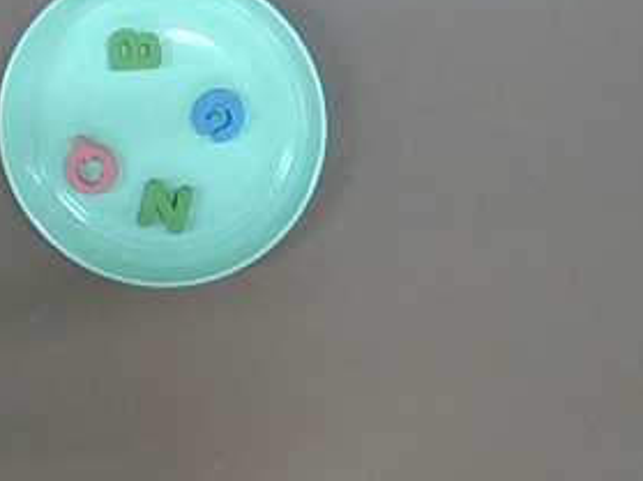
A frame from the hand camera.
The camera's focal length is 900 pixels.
<question>The mint plate seen at (256,47) and the spot at (535,429): which is further from the camera?</question>
<answer>The spot at (535,429)</answer>
<question>The spot at (545,461) and the spot at (141,35): which is further from the camera?</question>
<answer>The spot at (545,461)</answer>
<question>Camera-to-spot at (171,429) range?</question>
<answer>61 cm</answer>
<question>The spot at (335,470) is how far from the camera?</question>
<answer>63 cm</answer>
